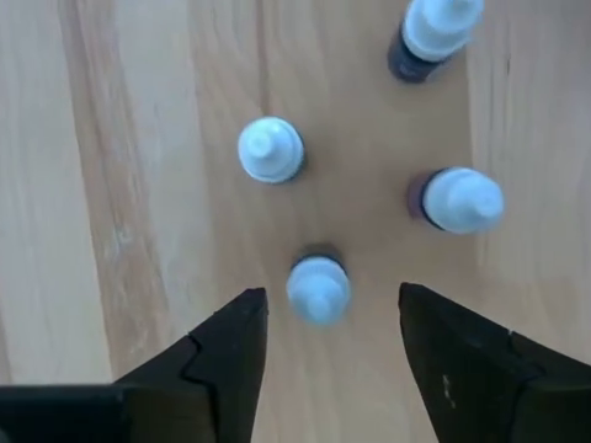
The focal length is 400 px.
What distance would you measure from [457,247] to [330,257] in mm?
44

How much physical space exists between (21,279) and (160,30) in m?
0.106

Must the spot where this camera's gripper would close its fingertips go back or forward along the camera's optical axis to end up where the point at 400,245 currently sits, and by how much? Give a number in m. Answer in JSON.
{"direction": "forward", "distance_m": 0.030}

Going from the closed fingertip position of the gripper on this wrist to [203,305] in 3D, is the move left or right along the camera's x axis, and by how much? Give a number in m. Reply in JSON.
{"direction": "left", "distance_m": 0.043}

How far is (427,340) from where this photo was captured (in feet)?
0.290

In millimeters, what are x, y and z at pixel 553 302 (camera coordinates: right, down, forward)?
(90, 28, 138)

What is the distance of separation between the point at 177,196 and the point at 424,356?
3.82 inches

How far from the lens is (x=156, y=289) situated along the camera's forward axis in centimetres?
14.7

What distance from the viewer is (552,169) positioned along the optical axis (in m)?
0.134

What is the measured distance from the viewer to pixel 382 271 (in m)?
0.141

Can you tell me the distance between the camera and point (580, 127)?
0.133 metres

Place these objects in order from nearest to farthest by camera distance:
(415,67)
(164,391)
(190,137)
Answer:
1. (164,391)
2. (415,67)
3. (190,137)

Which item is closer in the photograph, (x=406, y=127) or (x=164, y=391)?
(x=164, y=391)

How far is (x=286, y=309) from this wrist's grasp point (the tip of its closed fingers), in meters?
0.039

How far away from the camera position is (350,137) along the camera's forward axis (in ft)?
0.450

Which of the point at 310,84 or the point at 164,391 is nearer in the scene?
the point at 164,391

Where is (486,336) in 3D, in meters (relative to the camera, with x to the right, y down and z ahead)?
(0.036, 0.021, 0.073)

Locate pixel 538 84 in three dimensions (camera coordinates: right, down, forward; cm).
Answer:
(8.1, -4.6, 13.2)

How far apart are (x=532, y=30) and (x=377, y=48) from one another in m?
0.051

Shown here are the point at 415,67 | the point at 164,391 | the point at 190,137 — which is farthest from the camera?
the point at 190,137

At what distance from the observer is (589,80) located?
0.131 meters

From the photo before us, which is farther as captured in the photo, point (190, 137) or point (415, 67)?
point (190, 137)

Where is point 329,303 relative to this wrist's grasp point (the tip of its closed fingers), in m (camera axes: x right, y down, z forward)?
(-0.001, 0.000, -0.009)

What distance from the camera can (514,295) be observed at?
13.9 cm

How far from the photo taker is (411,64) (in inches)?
4.69

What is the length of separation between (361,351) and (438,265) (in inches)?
1.64

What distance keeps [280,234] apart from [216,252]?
0.080 ft
